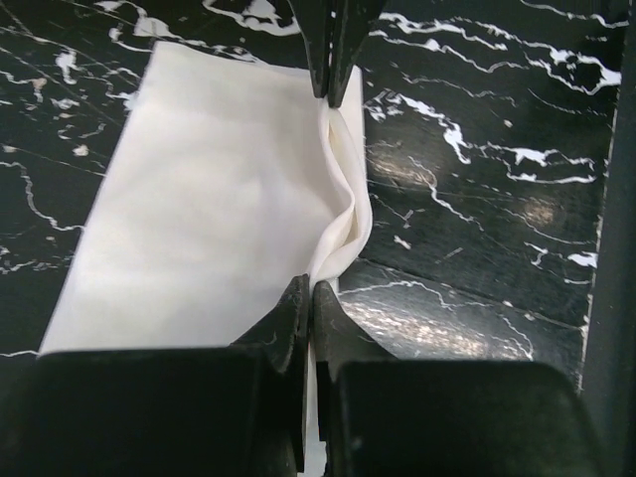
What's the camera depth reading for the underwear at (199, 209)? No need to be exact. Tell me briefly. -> Somewhere near 18cm.
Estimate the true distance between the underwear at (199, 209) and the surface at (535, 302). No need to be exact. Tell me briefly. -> 16cm
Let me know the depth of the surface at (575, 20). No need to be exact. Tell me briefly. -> About 22cm from the camera.
